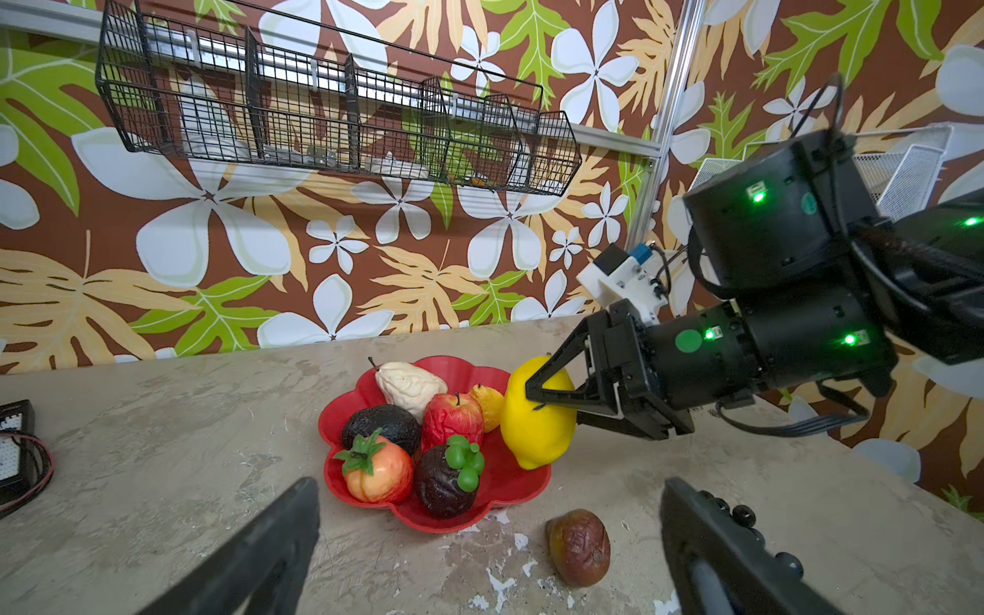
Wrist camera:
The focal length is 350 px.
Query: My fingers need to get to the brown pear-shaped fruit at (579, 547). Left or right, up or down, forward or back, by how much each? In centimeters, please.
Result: 7.5 cm to the right, then 20.3 cm down, then 10.5 cm forward
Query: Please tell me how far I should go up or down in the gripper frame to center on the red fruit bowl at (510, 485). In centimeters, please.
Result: 22.5 cm down
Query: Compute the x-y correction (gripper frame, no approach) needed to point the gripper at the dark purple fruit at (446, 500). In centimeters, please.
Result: 3.6 cm to the left, then 19.3 cm down
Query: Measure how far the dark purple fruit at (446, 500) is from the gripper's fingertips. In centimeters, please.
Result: 24.0 cm
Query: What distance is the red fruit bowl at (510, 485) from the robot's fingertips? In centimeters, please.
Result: 28.6 cm
